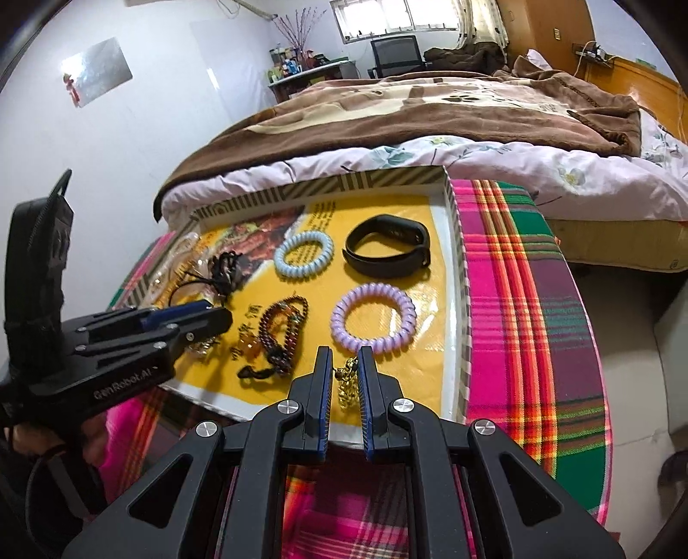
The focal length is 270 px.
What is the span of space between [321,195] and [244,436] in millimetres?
249

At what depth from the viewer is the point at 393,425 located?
75 mm

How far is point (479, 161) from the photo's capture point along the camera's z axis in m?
0.380

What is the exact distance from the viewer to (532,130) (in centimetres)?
43.6

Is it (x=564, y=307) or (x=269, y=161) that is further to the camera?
(x=269, y=161)

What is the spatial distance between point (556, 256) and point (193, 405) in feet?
0.985

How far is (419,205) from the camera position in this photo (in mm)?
234

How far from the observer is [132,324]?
0.476 ft

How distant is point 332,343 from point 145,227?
4.929ft

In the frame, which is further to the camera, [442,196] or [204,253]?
[204,253]

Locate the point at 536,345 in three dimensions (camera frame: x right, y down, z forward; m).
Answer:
(0.116, 0.034, 0.123)

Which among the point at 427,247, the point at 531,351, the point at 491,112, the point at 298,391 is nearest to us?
the point at 298,391

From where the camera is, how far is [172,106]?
1107mm

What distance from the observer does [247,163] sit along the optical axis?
618 mm

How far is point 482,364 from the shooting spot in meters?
0.130

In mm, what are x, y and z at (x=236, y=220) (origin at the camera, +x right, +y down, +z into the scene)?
(-138, -89, 321)

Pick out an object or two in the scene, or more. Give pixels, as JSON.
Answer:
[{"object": "small gold chain", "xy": [344, 389]}]

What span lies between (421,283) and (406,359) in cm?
5.6
